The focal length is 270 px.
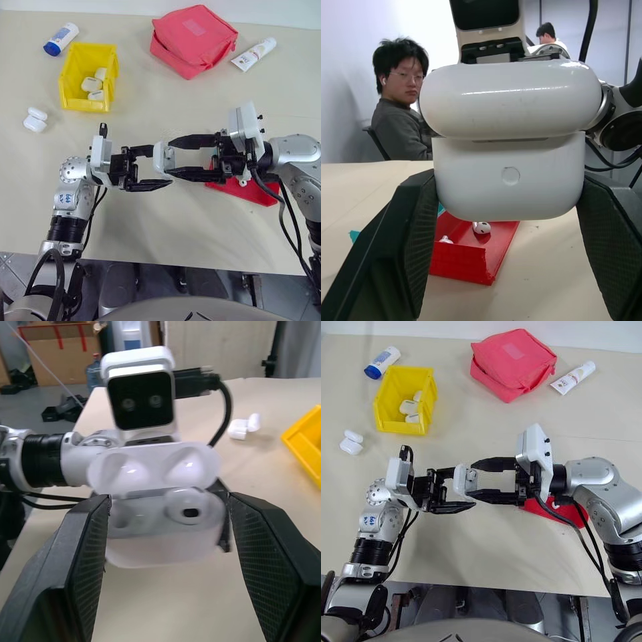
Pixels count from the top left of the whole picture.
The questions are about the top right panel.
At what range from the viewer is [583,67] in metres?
0.075

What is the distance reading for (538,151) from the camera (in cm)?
8.0

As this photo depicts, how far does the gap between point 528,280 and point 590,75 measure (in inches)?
8.76

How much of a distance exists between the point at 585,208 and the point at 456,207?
0.141ft

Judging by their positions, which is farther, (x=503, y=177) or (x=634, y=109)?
(x=634, y=109)

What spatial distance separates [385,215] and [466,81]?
0.137 ft

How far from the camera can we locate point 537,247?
0.987 ft

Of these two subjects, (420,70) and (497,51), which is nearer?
(497,51)

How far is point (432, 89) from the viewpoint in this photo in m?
0.073

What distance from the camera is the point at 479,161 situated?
83mm

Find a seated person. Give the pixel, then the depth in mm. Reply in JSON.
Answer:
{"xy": [402, 101], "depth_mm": 1018}

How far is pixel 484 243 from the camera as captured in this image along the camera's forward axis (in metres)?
0.304

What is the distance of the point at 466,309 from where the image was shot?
0.218 m

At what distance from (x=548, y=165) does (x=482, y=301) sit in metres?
0.190

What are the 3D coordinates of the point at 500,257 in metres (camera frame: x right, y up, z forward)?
(0.020, -0.102, 0.276)

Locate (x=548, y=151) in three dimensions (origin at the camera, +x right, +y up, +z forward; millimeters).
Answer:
(20, 3, 80)

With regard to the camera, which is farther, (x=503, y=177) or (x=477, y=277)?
(x=477, y=277)

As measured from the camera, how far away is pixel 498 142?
8.1 centimetres
